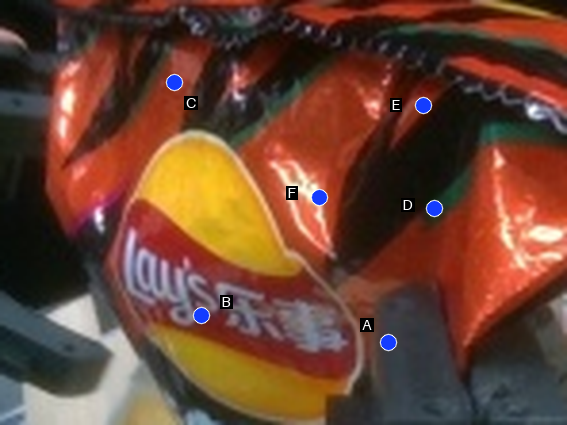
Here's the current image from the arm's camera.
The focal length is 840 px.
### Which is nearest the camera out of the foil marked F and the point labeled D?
The point labeled D is closer to the camera.

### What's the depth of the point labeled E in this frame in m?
Depth: 0.112 m.

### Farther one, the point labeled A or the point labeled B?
The more distant is the point labeled B.

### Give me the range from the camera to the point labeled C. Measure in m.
Close to 0.166 m.

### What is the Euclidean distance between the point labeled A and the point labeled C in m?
Roughly 0.090 m in a straight line.

